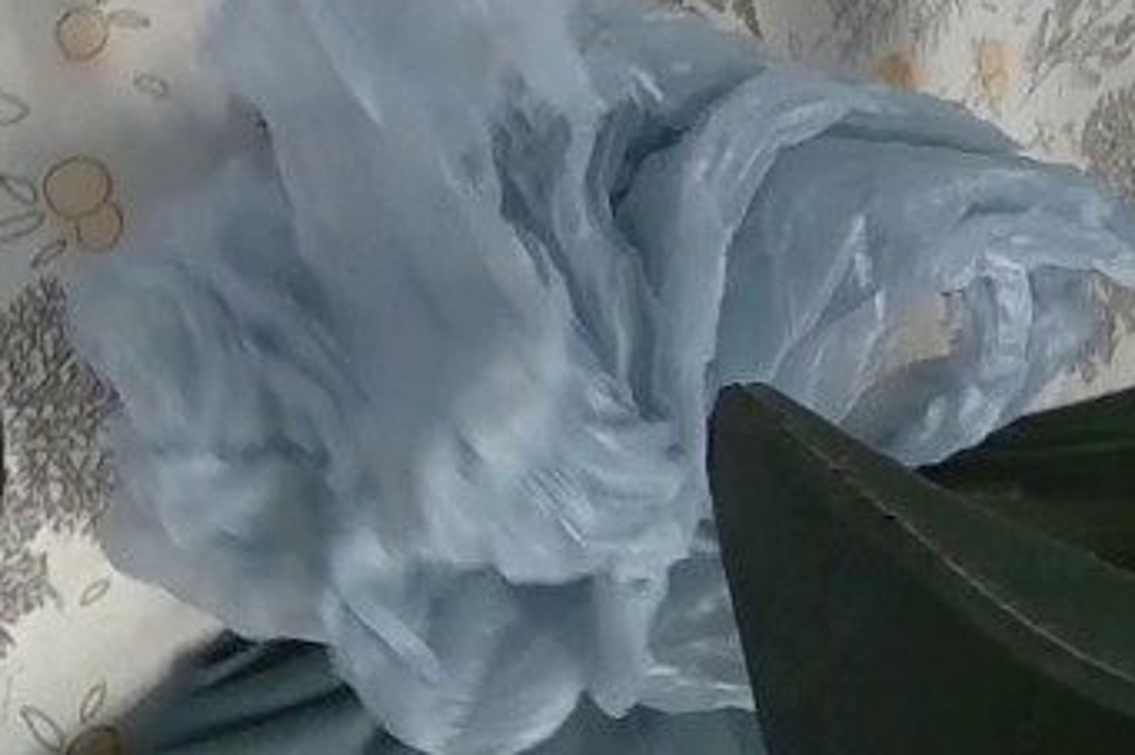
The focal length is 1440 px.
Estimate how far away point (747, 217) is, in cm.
21.2
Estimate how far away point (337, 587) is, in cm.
19.8
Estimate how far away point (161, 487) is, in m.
0.20
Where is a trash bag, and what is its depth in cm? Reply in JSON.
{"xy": [577, 217], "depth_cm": 20.1}
